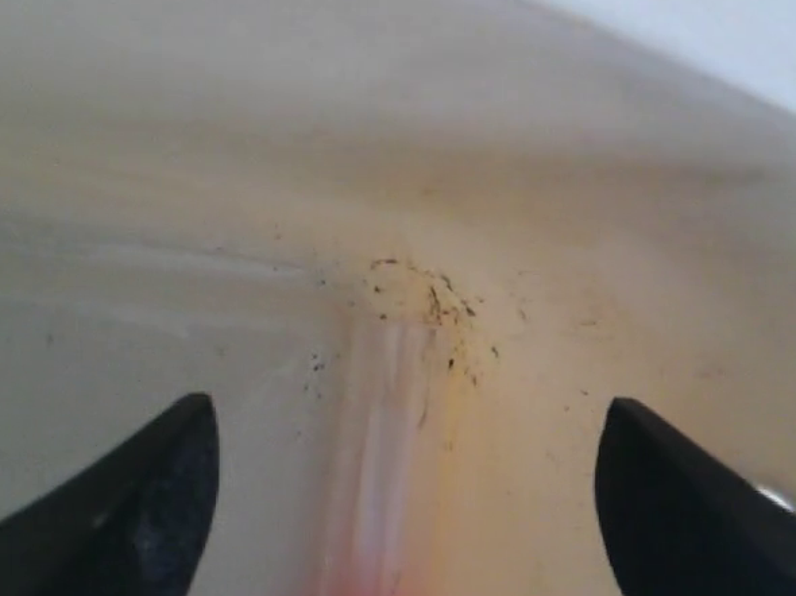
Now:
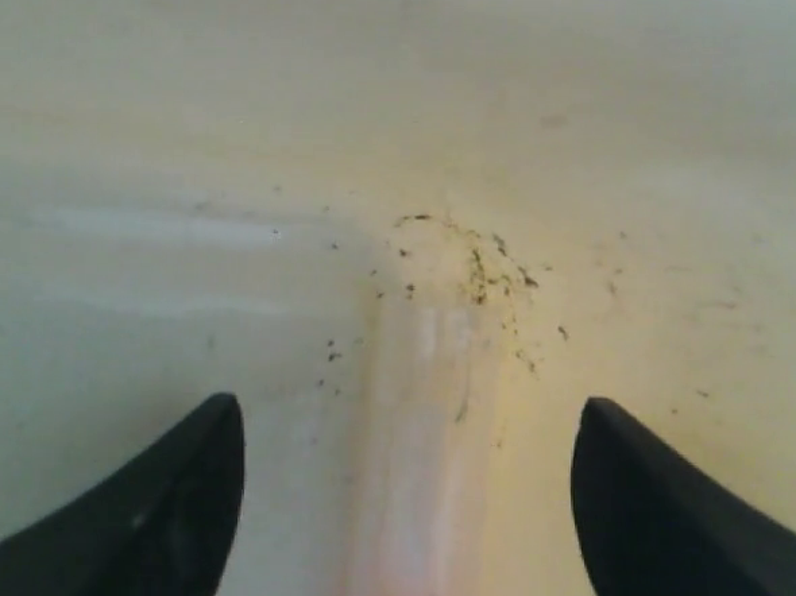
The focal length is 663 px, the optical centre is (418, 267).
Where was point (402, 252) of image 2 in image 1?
[377, 289]
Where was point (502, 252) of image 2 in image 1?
[449, 288]
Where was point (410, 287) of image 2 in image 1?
[383, 317]
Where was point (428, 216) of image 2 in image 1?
[395, 260]
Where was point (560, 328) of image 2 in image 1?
[493, 348]
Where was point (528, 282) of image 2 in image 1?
[468, 312]
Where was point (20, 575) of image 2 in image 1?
on the gripper
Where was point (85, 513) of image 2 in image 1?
on the gripper
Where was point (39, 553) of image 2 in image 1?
on the gripper
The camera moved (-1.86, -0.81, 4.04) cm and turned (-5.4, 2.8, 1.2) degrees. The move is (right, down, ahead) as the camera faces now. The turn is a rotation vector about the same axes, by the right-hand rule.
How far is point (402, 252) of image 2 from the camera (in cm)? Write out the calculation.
In image 1: (377, 289)
Lens distortion: small
With the camera's turn undone = (377, 289) rotated by (5.4, -2.8, -1.2) degrees = (344, 228)
Disparity in x = 344 − 402 = -58 px
Pixels from centre = 344 − 418 = -74 px
Depth = (focal length × move right − pixels from centre × move ahead) ÷ disparity = (663 × (-1.86) − (-74) × 4.04) ÷ (-58) = (-1233.18 − (-298.96)) ÷ (-58) = -934.22 ÷ (-58) = 16.1 cm
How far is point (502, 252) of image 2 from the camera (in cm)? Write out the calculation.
In image 1: (449, 288)
Lens distortion: small
With the camera's turn undone = (449, 288) rotated by (5.4, -2.8, -1.2) degrees = (416, 225)
Disparity in x = 416 − 502 = -86 px
Pixels from centre = 416 − 418 = -2 px
Depth = (focal length × move right − pixels from centre × move ahead) ÷ disparity = (663 × (-1.86) − (-2) × 4.04) ÷ (-86) = (-1233.18 − (-8.08)) ÷ (-86) = -1225.1 ÷ (-86) = 14.2 cm
